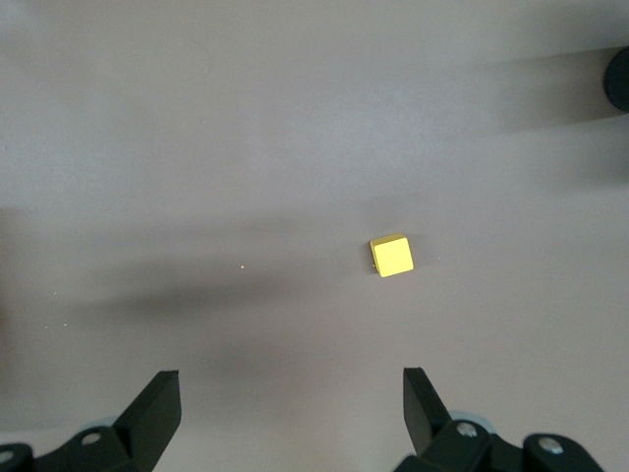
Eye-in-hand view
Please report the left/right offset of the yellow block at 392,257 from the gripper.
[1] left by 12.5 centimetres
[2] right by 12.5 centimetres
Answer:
[2]
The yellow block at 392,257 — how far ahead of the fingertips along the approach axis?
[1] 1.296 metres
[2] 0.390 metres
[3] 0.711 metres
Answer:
[2]
